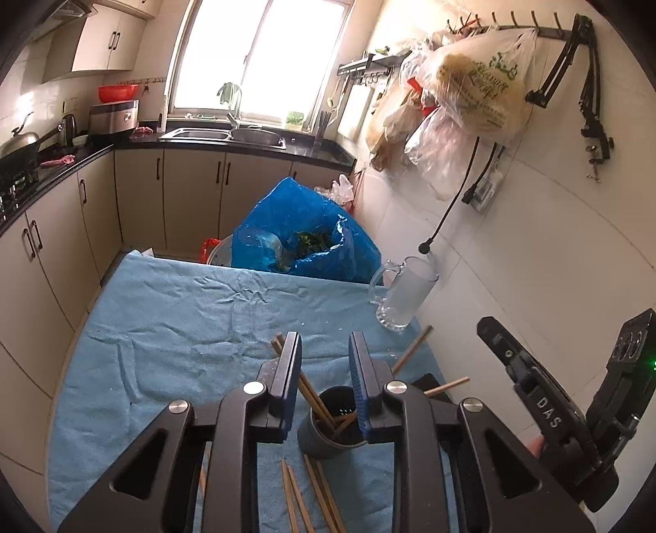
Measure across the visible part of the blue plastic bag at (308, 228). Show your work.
Real size ≈ 39.1 cm
Opposite edges: (244, 220), (368, 236)
Apparent size = √((368 - 244)² + (236 - 220)²) = 125 px
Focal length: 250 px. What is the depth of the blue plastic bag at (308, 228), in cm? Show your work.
Distance from the camera = focal length × real size / apparent size = 250 × 39.1 / 125 = 78.2 cm
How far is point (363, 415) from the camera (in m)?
0.073
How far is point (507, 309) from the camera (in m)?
0.447
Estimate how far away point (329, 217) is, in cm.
79.7
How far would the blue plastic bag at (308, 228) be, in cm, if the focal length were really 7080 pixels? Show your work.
Distance from the camera = focal length × real size / apparent size = 7080 × 39.1 / 125 = 2214.6 cm
